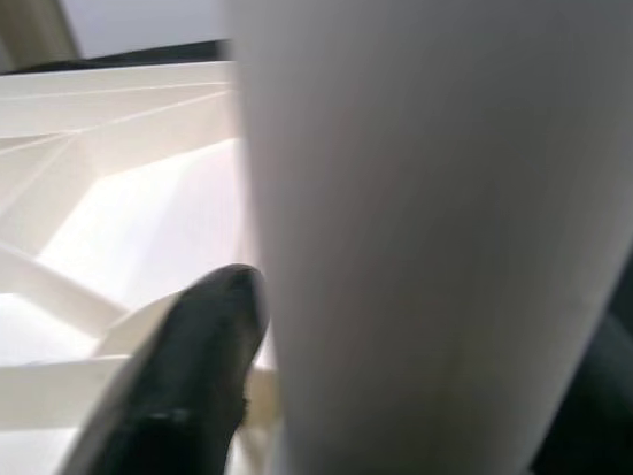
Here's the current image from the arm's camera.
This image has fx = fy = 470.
Calculate the distance from the surface at x=233, y=288 to the surface at x=499, y=465. Answer in centimeters. Reply in plain English.
Answer:
Between the surface at x=233, y=288 and the surface at x=499, y=465, the distance is 4.7 centimeters.
Compute the depth of the surface at x=499, y=465 in camera coordinates. Answer in centimeters. Reply in plain English.
Answer:
The camera's distance to the surface at x=499, y=465 comes out to 6.1 centimeters.
dist the surface at x=353, y=131 to the surface at x=236, y=295 in centimeters? Reply in plain English.
Answer:
The surface at x=353, y=131 and the surface at x=236, y=295 sit about 4.0 centimeters from each other.
In this picture, how far from the camera is the surface at x=199, y=283 in centimeters? Reply in plain English.
Answer:
The range from the camera to the surface at x=199, y=283 is 8.3 centimeters.
